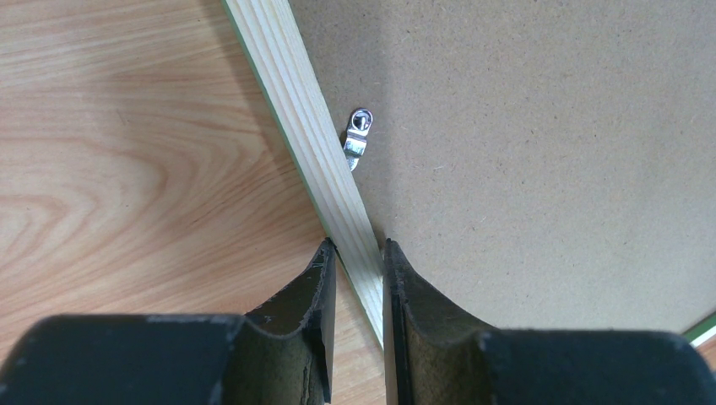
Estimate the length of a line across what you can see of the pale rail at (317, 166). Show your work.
Physical size ~ 1.7 cm
Endpoints: (300, 174), (343, 155)
Size in pixels = sqrt((343 - 300)**2 + (174 - 155)**2) = 47 px
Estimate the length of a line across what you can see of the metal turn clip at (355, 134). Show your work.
Physical size ~ 2.1 cm
Endpoints: (348, 164), (363, 108)
Size in pixels = sqrt((363 - 348)**2 + (164 - 108)**2) = 58 px
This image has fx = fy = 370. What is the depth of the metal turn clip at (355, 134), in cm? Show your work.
Depth = focal length * physical size / size in pixels = 370 * 2.1 / 58 = 13.4 cm
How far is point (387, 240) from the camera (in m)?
0.14
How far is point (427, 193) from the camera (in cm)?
15.3
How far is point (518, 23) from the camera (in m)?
0.14
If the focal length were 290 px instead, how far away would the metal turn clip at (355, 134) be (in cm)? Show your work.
Depth = focal length * physical size / size in pixels = 290 * 2.1 / 58 = 10.5 cm
